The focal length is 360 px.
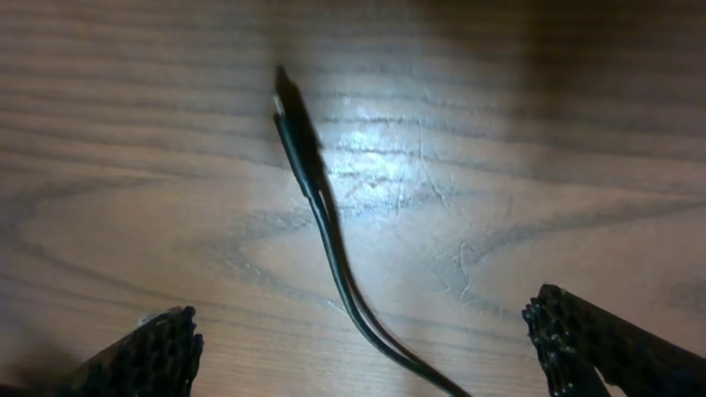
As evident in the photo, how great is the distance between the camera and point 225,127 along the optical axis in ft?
0.41

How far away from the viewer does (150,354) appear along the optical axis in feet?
0.26

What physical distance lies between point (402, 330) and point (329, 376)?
6.1cm

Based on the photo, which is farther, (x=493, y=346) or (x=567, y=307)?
(x=493, y=346)

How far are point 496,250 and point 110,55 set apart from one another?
0.15 m

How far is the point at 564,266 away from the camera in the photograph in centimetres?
13.7

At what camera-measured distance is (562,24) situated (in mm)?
94

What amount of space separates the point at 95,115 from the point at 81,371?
0.322 feet

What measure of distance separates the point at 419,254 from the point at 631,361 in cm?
8.4

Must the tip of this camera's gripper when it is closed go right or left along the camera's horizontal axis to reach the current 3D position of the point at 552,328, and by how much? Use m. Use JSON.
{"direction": "right", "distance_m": 0.050}

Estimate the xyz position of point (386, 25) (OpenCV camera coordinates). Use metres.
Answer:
(0.010, -0.048, 0.100)

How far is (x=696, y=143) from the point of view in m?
0.11

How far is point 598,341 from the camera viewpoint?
71 mm

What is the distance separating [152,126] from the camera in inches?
5.02

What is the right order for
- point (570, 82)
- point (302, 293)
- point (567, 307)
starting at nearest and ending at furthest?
point (567, 307)
point (570, 82)
point (302, 293)

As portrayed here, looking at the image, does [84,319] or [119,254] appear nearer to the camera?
[119,254]

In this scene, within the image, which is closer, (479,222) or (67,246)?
(479,222)

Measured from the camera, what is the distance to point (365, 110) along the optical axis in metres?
0.11

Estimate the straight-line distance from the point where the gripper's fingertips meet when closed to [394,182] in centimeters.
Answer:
5.4

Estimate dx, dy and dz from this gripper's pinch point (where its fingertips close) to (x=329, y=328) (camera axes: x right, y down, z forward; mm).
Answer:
(-10, 30, 82)

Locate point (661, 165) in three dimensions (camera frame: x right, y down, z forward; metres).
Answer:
(0.097, -0.010, 0.111)

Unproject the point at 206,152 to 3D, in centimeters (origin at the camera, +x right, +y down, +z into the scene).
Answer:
(-5.2, -1.6, 13.1)

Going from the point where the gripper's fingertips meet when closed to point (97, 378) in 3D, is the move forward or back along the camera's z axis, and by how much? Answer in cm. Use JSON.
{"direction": "back", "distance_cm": 3.0}

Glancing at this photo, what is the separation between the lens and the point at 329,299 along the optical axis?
0.17m

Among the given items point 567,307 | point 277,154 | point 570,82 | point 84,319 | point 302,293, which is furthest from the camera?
point 84,319

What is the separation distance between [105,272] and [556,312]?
19.6 cm
